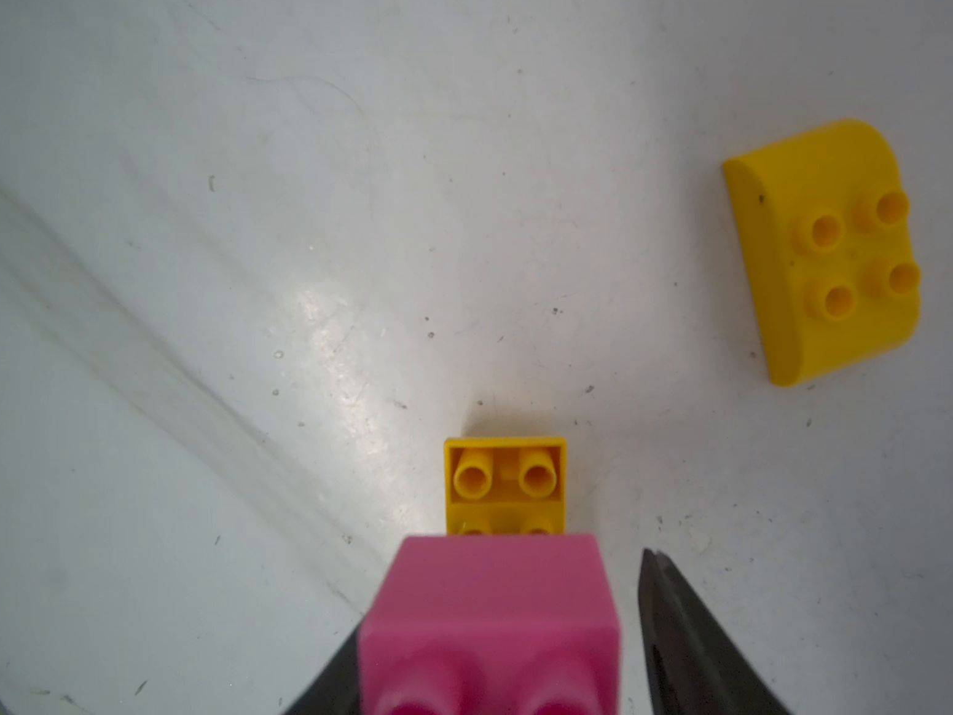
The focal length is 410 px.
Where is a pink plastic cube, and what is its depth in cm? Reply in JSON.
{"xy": [491, 629], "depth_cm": 4.9}
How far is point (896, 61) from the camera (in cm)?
11.2
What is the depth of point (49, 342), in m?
0.114
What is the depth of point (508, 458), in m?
0.109
